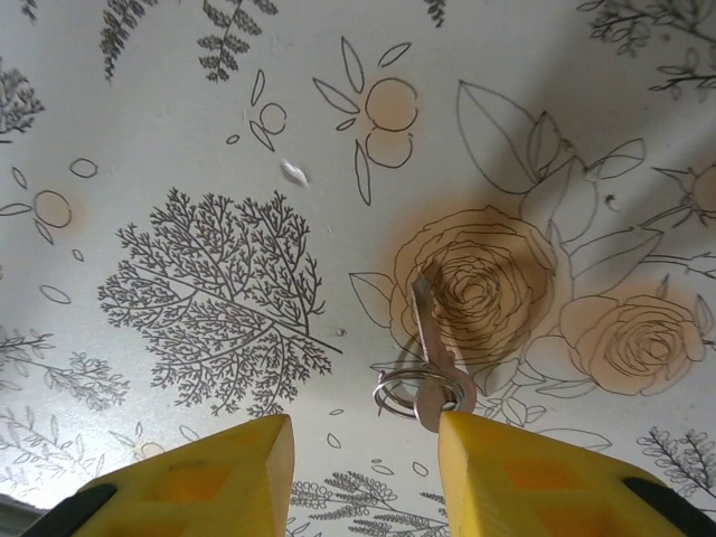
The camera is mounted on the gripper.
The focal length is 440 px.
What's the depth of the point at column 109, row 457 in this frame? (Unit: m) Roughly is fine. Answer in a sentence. Relative to the camera, the point at column 109, row 457 sits at a depth of 0.13 meters.
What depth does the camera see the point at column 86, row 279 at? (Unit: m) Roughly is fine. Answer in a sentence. Seen from the camera, the point at column 86, row 279 lies at a depth of 0.11 meters.
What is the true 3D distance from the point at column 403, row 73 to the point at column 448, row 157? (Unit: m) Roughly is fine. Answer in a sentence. Between the point at column 403, row 73 and the point at column 448, row 157, the distance is 0.02 meters.
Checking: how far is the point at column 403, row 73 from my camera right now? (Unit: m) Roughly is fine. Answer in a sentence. From the viewpoint of this photo, the point at column 403, row 73 is 0.09 meters away.
